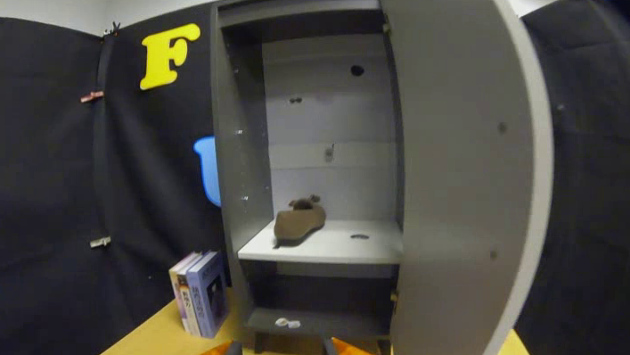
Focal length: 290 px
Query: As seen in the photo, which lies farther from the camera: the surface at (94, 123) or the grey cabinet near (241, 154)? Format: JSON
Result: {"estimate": "surface at (94, 123)"}
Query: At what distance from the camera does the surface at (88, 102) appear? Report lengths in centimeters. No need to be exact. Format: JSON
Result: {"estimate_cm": 86}
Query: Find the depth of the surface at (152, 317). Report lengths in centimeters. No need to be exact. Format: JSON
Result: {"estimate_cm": 71}
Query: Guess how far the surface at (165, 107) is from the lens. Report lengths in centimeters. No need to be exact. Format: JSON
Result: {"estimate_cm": 93}
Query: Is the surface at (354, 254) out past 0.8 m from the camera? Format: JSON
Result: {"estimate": false}
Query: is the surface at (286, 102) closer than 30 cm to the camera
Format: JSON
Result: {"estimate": false}
